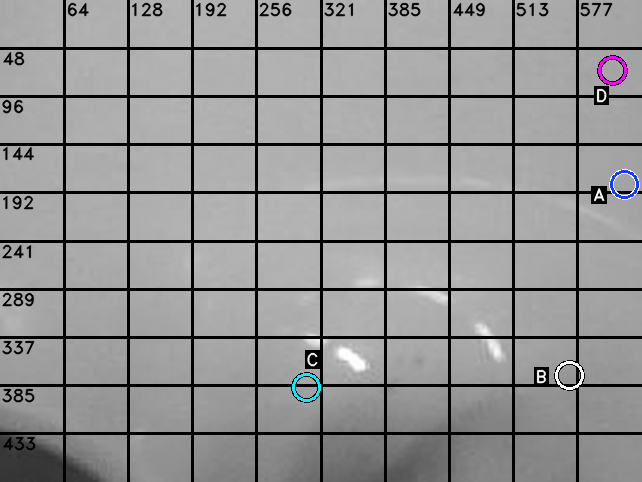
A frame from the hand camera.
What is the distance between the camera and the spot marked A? 11.3 cm
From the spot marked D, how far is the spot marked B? 3.2 cm
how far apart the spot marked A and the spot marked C 3.6 cm
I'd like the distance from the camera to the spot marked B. 10.7 cm
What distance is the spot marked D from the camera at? 11.7 cm
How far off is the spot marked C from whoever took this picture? 10.9 cm
